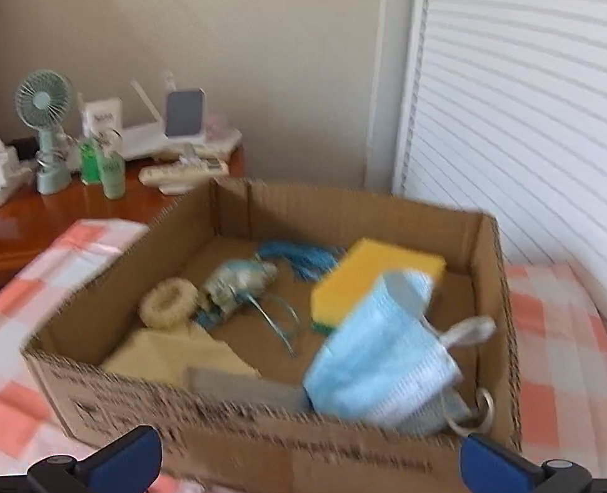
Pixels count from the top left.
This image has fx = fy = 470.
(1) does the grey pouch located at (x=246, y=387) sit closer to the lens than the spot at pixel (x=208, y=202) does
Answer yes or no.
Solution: yes
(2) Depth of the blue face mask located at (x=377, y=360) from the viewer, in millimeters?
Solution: 223 millimeters
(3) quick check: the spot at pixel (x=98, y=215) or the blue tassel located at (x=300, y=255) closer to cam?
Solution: the blue tassel located at (x=300, y=255)
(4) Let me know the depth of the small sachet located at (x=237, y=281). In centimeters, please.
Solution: 32.7 centimeters
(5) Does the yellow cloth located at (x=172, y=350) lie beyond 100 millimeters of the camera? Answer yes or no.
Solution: yes
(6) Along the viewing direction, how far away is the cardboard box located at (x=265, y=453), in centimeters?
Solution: 19.3 centimeters
